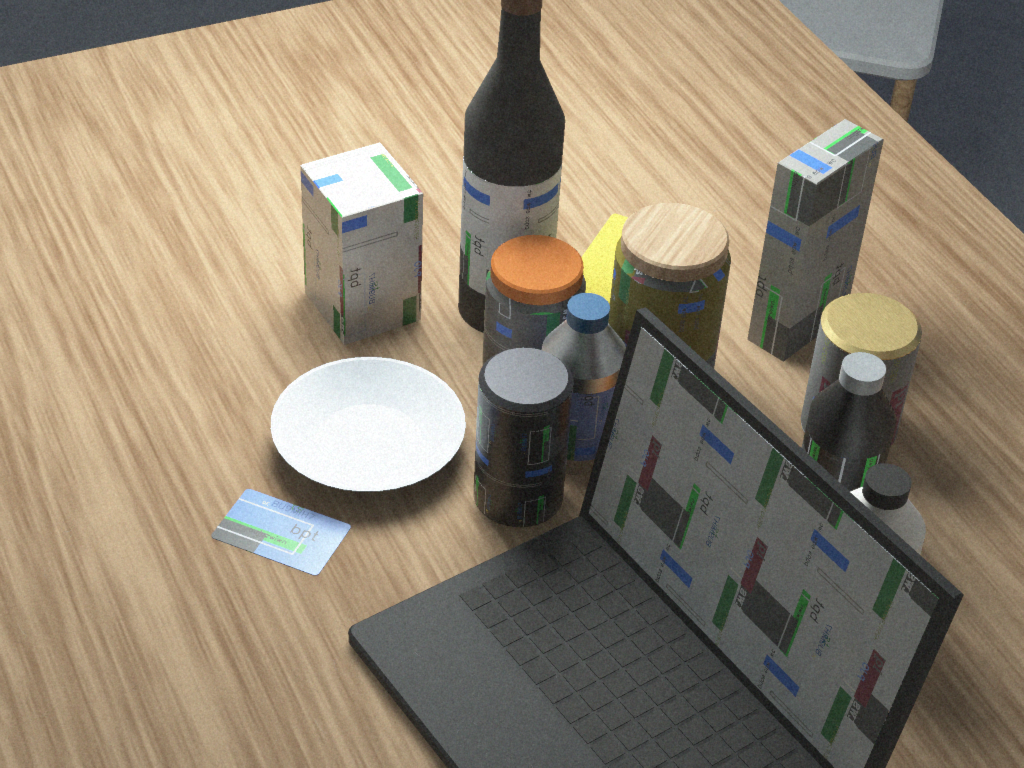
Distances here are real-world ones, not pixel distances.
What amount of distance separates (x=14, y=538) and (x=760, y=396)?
1.886 ft

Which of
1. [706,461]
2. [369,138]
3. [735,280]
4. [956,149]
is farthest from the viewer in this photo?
[956,149]

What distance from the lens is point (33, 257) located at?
5.185 ft

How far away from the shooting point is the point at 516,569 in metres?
1.33

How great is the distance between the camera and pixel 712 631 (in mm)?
1280

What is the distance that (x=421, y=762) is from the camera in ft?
4.01

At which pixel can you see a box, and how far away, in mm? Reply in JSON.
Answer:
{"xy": [813, 235], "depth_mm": 1447}

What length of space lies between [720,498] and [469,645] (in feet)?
0.65

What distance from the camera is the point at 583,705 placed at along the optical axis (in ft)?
4.09

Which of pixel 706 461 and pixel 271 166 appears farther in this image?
pixel 271 166

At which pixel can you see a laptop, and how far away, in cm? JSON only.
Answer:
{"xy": [676, 605], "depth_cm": 130.7}

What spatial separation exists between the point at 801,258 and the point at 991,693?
0.36 metres

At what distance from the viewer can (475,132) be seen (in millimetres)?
1418

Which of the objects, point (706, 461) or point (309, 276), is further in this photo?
point (309, 276)

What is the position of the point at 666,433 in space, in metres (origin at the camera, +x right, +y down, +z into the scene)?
(0.103, 0.033, 1.272)

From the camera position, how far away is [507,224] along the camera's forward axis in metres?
1.46

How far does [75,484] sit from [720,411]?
0.49m

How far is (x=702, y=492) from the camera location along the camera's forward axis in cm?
125.5

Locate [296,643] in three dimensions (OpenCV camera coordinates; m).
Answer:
(-0.146, 0.176, 1.291)
